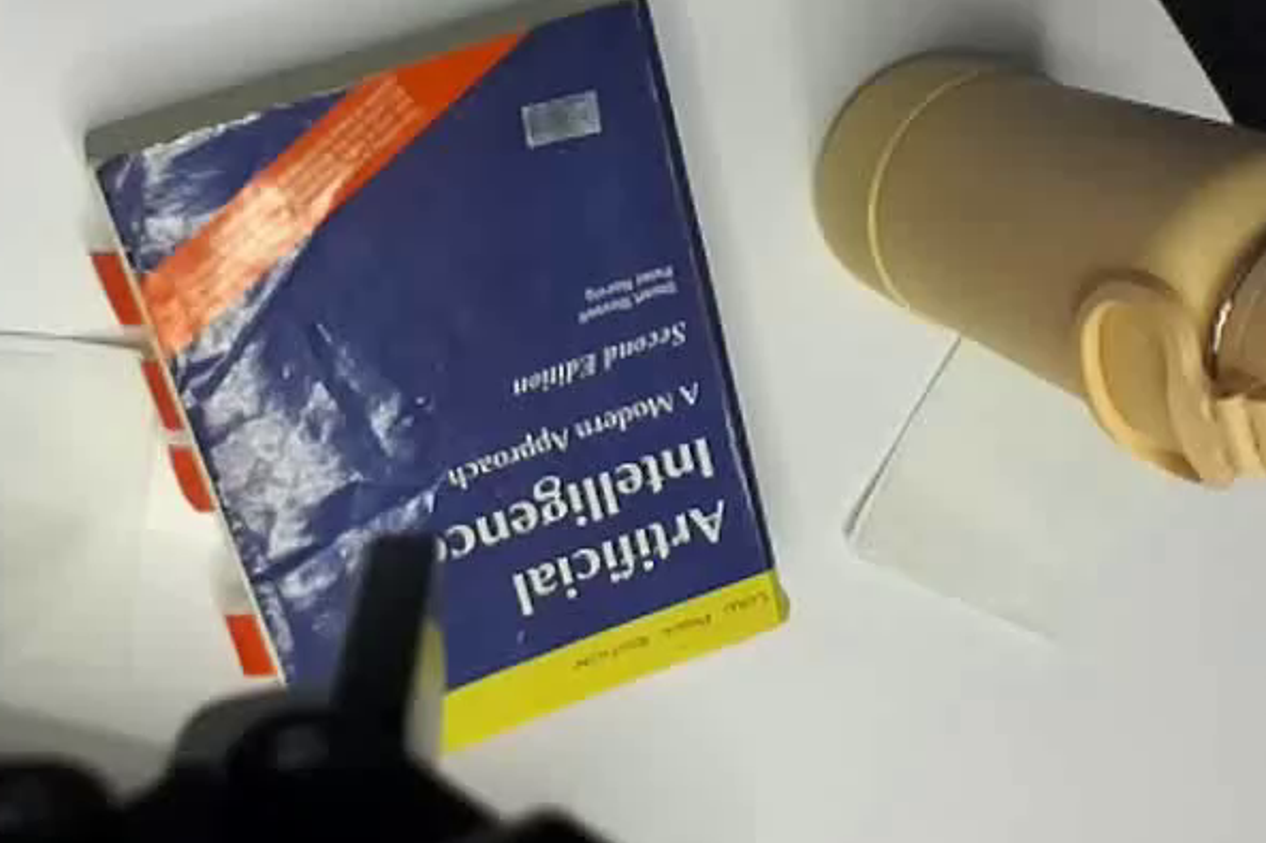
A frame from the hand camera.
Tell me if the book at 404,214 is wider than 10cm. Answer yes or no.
Yes
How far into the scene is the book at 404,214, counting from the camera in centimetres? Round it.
50
